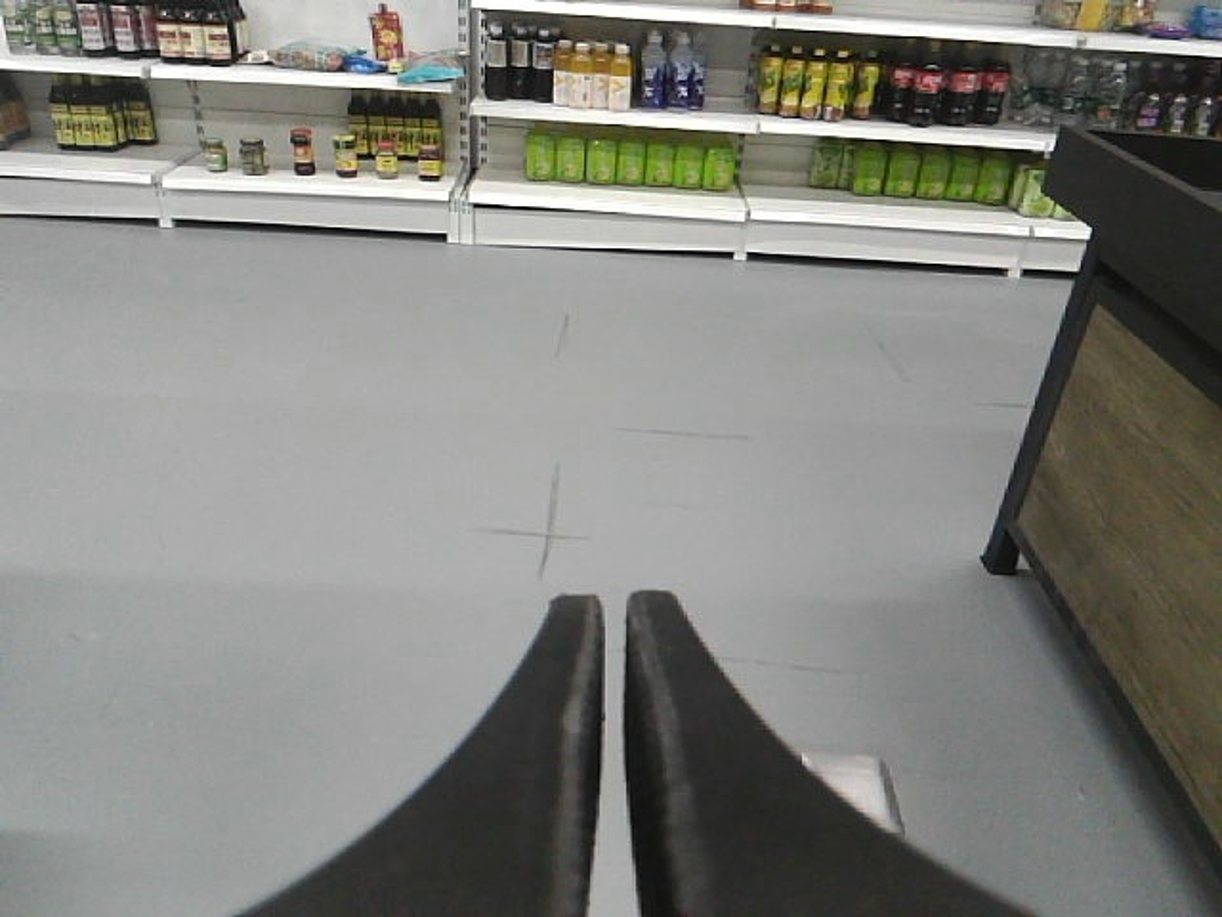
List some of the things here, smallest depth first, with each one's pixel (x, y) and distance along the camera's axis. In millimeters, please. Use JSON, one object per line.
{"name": "black and wooden counter", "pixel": [1114, 495], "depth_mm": 1321}
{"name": "yellow bottle", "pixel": [602, 58], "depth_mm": 2895}
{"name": "yellow bottle", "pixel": [581, 62], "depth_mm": 2903}
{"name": "orange juice bottle", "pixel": [621, 71], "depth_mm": 2905}
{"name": "clear water bottle", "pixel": [652, 56], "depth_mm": 2945}
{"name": "dark soda bottle", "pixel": [927, 83], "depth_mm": 2949}
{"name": "white store shelf", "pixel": [1014, 138], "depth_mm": 2977}
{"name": "dark glass bottle", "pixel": [495, 77], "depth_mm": 2991}
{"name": "white store shelf", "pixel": [718, 115], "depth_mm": 3028}
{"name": "small glass jar", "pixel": [386, 165], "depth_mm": 3073}
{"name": "small glass jar", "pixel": [430, 167], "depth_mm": 3083}
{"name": "white store shelf", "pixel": [501, 188], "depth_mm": 3100}

